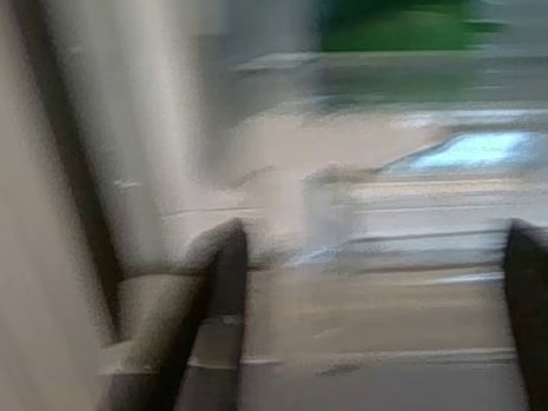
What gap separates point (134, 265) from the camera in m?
0.414

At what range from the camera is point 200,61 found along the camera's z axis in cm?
33.9

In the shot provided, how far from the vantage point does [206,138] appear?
0.370m

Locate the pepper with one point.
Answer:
(401, 4)

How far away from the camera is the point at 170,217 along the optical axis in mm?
390

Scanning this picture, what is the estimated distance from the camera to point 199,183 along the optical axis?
0.383 meters
